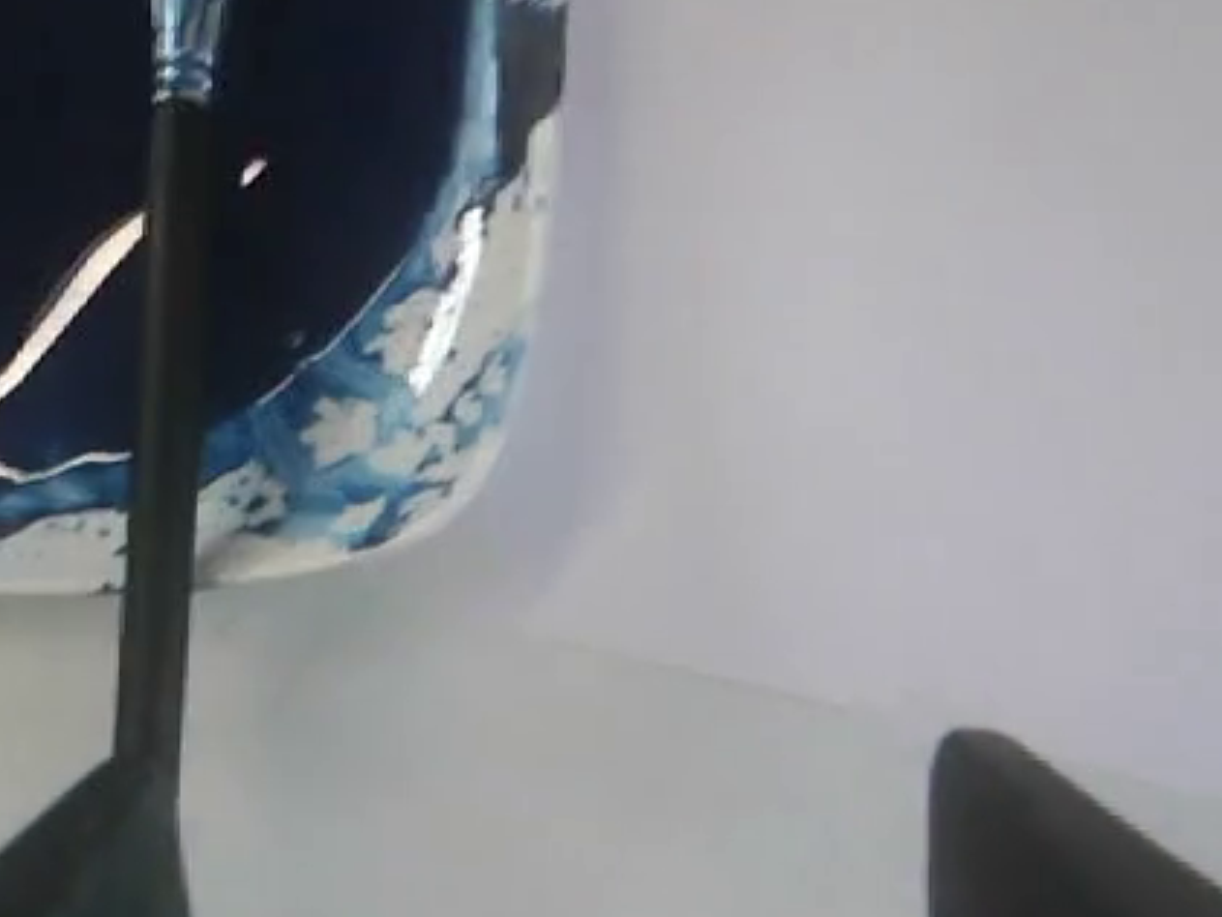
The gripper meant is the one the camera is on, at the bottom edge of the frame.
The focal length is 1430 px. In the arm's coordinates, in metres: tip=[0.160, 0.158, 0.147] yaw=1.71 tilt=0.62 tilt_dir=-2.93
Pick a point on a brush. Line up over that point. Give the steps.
Brush: at (158, 332)
Where the gripper would land: (556, 864)
Gap right in the picture: about -0.076 m
Gap up in the picture: about 0.098 m
Picture right, in the arm's axes = (cos(yaw), sin(yaw)) = (cos(1.71), sin(1.71)) = (-0.139, 0.990)
Picture up, in the arm's axes = (-sin(yaw), cos(yaw)) = (-0.990, -0.139)
Move = gap right * picture right + gap up * picture up = -0.076 * (-0.139, 0.990) + 0.098 * (-0.990, -0.139) = (-0.086, -0.089) m
Target = tip + move = (0.160, 0.158) + (-0.086, -0.089) = (0.074, 0.069) m
Distance to move = sqrt((-0.086)^2 + (-0.089)^2) = 0.124 m
Lined up already (within 0.02 m)? 0.124 >= 0.02, so no
